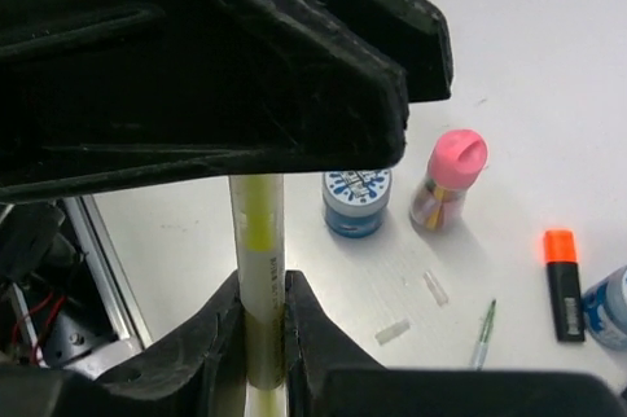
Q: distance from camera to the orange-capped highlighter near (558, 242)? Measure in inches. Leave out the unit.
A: 18.8
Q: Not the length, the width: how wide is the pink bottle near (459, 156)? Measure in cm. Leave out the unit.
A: 3.6
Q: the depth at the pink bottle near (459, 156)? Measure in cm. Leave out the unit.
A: 39.5
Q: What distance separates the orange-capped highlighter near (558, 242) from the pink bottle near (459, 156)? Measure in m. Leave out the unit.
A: 0.165
